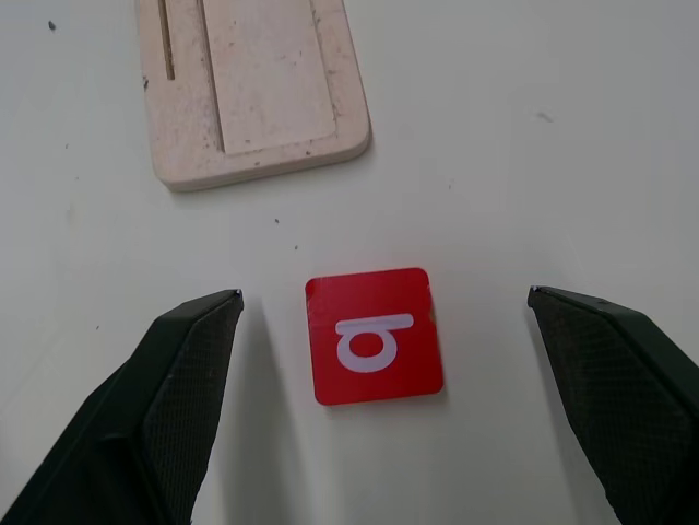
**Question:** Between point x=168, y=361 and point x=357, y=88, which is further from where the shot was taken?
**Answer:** Point x=357, y=88 is the more distant one.

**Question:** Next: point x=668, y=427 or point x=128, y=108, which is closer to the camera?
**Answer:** That would be point x=668, y=427.

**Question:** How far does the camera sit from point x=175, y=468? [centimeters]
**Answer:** Close to 6.6 cm.

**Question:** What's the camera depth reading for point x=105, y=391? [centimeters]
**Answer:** It's about 6.2 cm away.

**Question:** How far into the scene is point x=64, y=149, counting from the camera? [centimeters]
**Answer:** About 12.8 cm.

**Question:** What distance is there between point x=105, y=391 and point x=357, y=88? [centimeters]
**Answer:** Somewhere around 10.2 cm.

